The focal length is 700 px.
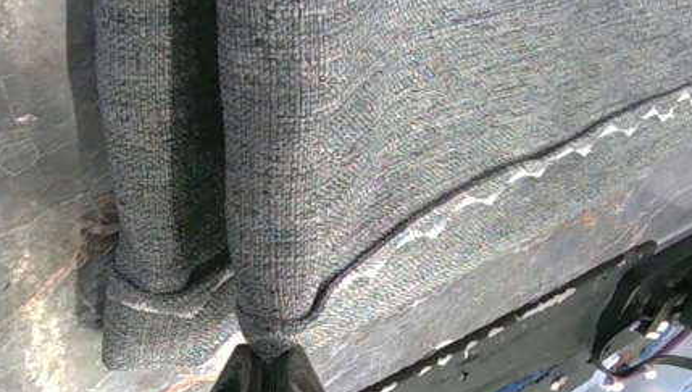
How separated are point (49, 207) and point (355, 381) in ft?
0.508

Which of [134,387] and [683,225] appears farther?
[683,225]

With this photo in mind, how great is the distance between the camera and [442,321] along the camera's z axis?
0.904ft

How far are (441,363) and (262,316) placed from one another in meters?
0.171

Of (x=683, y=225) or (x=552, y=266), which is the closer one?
(x=552, y=266)

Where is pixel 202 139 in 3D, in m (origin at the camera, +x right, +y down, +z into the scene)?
(-0.028, -0.011, 0.135)

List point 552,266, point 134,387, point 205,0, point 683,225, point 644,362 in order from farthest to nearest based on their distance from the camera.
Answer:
point 644,362 → point 683,225 → point 552,266 → point 134,387 → point 205,0

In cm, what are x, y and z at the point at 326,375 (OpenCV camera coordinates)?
(-0.7, 6.2, 23.7)

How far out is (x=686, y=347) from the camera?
21.98 inches

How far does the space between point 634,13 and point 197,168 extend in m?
0.148

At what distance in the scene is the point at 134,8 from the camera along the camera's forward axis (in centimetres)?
11.4

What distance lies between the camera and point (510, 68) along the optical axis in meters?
0.194

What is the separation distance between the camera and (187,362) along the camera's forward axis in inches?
6.67

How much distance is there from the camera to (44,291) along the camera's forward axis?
13.9cm

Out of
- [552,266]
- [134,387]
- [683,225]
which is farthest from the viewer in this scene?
[683,225]

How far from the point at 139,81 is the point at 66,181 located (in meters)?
0.026

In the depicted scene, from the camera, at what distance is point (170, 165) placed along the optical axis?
0.430 feet

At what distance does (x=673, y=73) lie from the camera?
250mm

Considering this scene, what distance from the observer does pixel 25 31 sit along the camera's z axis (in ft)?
0.364

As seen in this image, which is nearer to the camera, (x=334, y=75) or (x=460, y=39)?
(x=334, y=75)

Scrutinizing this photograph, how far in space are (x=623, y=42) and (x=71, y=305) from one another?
0.579 feet

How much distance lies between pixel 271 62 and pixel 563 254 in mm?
233

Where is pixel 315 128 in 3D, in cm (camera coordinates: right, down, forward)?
(-0.6, -1.2, 12.7)
